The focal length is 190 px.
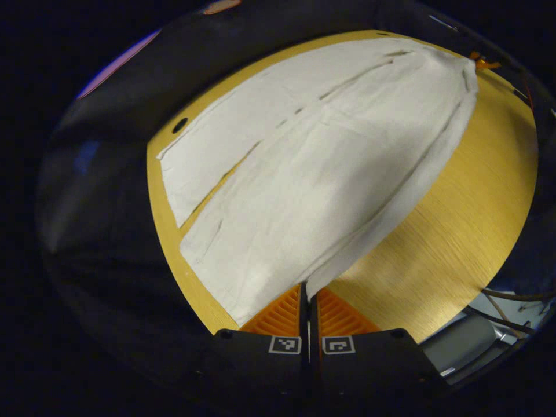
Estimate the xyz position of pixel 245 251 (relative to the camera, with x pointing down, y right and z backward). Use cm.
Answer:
(5.2, -3.6, -19.6)

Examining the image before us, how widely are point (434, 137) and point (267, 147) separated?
205 mm

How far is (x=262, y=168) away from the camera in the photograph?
216mm

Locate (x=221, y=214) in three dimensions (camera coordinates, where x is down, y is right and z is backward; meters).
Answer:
(0.007, -0.070, -0.222)

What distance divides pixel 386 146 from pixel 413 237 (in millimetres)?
110

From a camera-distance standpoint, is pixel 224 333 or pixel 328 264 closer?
pixel 224 333

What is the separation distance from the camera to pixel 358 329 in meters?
0.071

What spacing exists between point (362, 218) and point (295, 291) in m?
0.094

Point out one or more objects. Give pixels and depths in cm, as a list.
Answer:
- wooden table (462, 220): 11.1 cm
- pale trousers (311, 168): 18.8 cm

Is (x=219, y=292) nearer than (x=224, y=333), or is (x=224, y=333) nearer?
(x=224, y=333)

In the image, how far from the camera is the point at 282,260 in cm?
17.4

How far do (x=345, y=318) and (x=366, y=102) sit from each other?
263 mm

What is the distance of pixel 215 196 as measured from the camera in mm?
233

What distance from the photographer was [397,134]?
15.9cm

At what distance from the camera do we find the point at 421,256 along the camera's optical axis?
12.3cm

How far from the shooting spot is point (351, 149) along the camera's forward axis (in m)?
0.176

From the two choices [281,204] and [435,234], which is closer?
[435,234]

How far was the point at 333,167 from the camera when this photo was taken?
17.9 cm
